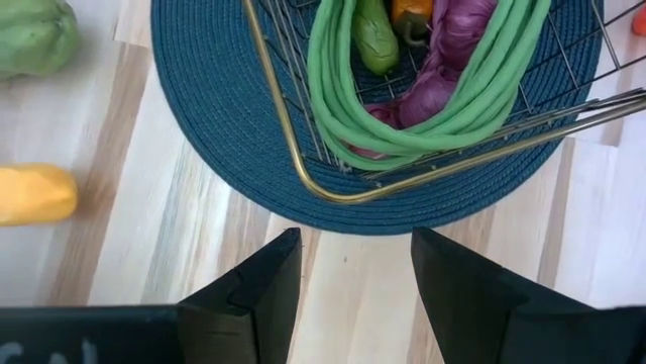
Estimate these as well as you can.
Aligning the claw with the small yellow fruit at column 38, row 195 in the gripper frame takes 0.220 meters to the left and 0.032 meters down.
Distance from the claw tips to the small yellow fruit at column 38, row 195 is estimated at 0.254 meters.
